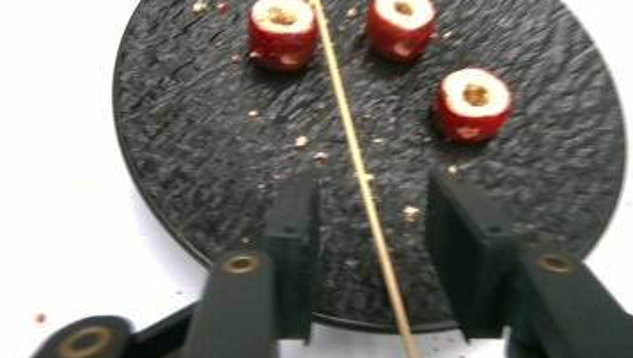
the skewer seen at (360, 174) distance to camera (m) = 0.147
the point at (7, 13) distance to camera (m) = 0.184
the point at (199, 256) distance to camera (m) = 0.119
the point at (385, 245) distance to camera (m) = 0.133
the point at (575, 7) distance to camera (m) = 0.217
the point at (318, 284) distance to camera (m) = 0.121
